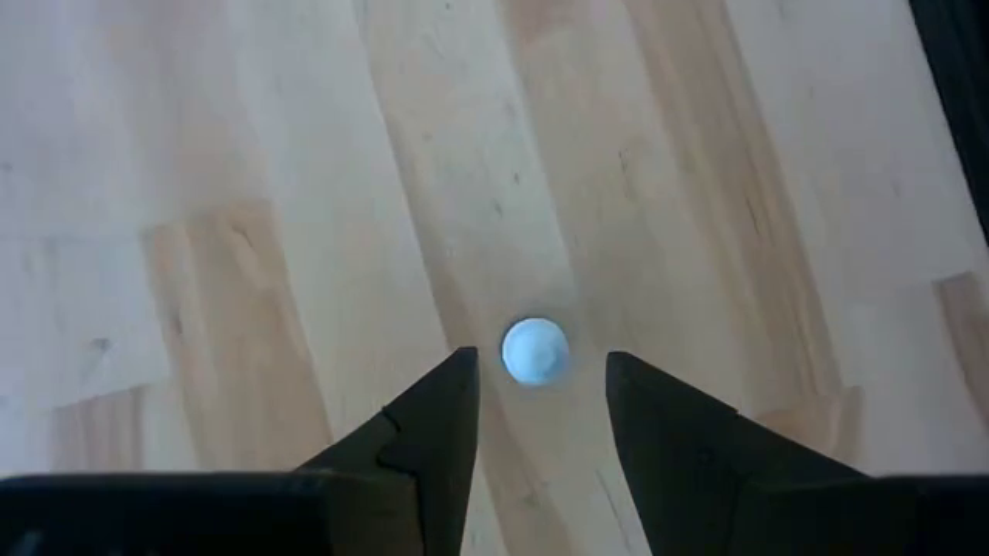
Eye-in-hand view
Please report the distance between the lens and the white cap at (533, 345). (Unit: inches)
5.2 in

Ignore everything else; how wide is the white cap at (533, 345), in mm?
17 mm

